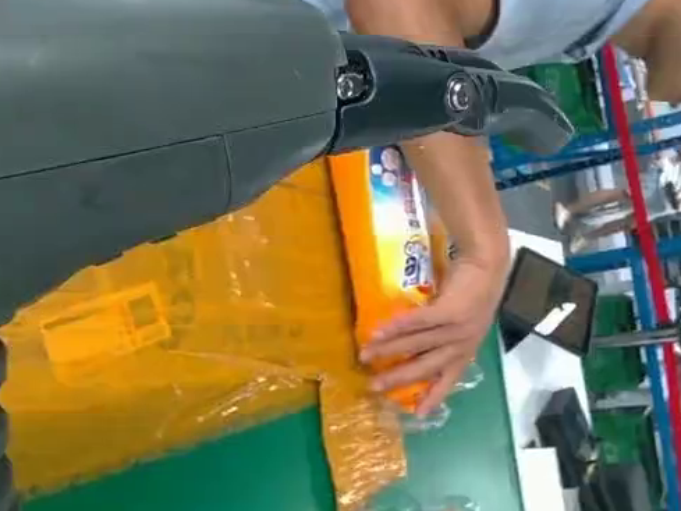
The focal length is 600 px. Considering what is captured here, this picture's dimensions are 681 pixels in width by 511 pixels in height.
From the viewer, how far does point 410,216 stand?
0.519 meters

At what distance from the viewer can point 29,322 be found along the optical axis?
12.28 inches

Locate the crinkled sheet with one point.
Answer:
(162, 348)

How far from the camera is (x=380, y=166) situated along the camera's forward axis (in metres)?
0.505

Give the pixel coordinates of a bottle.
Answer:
(385, 245)

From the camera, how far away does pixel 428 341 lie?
1.598ft

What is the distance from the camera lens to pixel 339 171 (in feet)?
1.672
